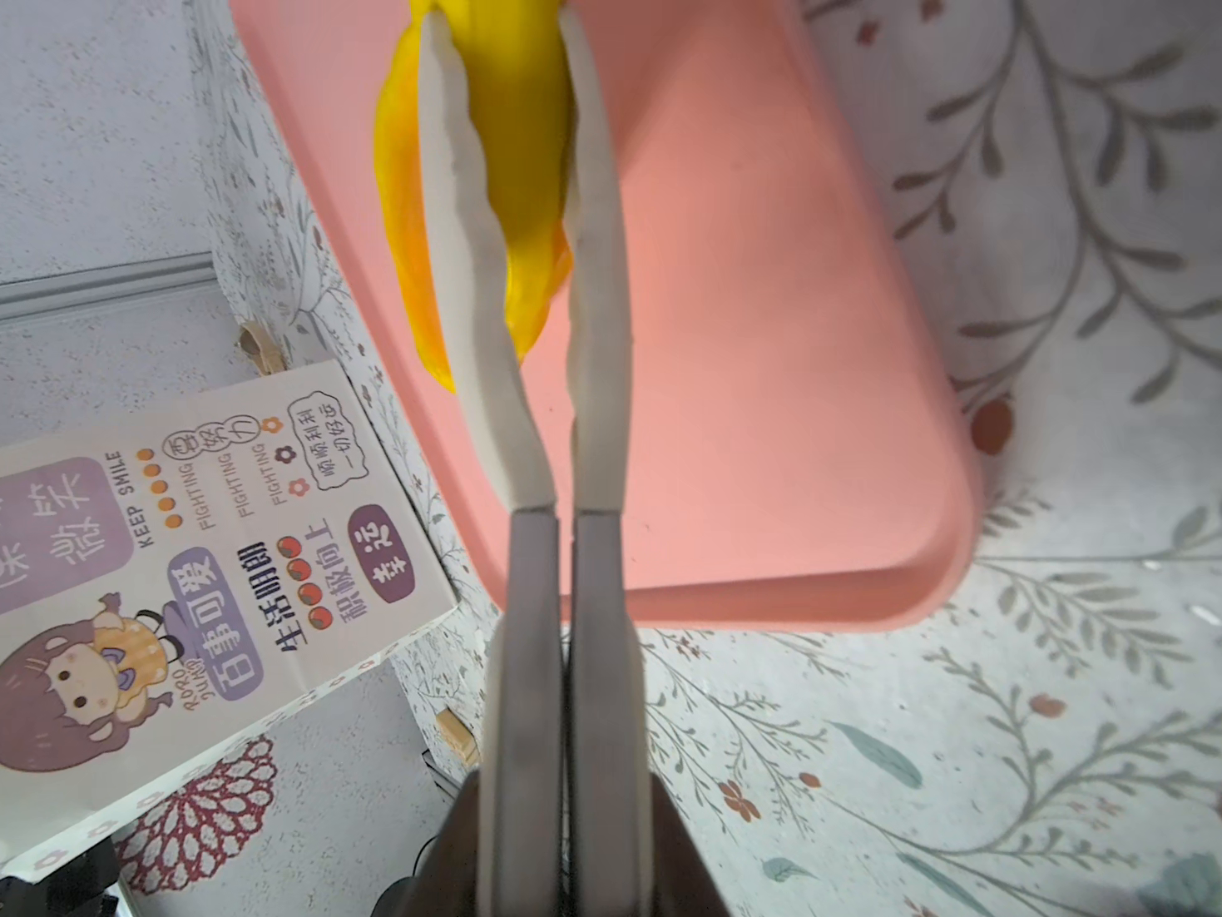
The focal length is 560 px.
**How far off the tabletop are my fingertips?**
About 9.9 cm.

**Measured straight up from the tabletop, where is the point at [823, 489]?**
About 0.0 cm.

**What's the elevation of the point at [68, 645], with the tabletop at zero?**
About 21.4 cm.

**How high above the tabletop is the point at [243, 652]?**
About 13.9 cm.

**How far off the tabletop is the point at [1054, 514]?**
About 0.0 cm.

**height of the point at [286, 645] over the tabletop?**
About 11.5 cm.

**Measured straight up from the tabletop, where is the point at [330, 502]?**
About 5.2 cm.

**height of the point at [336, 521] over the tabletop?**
About 5.4 cm.

